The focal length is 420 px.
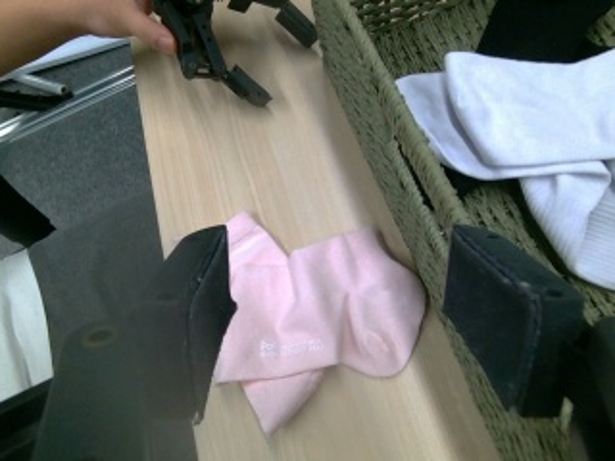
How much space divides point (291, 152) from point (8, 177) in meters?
1.35

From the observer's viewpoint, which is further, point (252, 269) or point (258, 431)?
point (252, 269)

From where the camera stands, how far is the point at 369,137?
0.28 metres

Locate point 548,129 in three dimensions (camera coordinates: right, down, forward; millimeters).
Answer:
(152, -64, 264)

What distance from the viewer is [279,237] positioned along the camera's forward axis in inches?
12.27

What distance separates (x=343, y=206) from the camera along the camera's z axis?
31.0 centimetres

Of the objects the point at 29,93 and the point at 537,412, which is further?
the point at 29,93

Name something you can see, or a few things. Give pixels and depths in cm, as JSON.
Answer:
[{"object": "black sock", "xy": [537, 29], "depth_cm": 31.0}, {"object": "tabletop", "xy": [262, 162], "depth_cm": 34.0}, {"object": "white socks", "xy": [569, 145], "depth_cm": 25.7}, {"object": "pink socks", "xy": [318, 310], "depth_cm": 26.5}]

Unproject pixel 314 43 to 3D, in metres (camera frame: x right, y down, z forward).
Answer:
(0.006, -0.169, 0.375)

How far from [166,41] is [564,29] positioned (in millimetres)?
296

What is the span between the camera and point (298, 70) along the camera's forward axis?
36.8cm

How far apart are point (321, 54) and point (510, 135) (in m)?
0.18

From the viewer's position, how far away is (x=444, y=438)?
242 millimetres

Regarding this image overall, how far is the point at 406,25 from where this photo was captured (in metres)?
0.35

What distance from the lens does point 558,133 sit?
0.26 metres

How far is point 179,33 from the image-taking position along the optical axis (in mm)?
317

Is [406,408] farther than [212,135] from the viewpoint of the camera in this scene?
No

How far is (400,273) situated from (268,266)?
93mm
